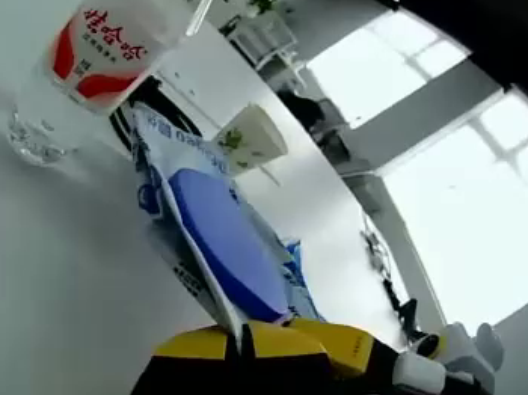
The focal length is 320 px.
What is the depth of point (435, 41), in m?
3.003
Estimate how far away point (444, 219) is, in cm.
217.9
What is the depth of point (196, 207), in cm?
14.4
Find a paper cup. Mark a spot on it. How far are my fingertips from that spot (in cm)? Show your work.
Where the fingertips would meet: pixel (225, 312), depth ≈ 12.4 cm
Paper cup: pixel (251, 140), depth ≈ 34.4 cm
Forward = object depth - fingertip depth = 34.4 - 12.4 = 22.0 cm
Right of the fingertips ≈ 2.4 cm
Down from the fingertips ≈ -10.3 cm
Straight-line distance = √(forward² + right² + down²) = √(22.0² + 2.4² + (-10.3)²) = 24.4 cm
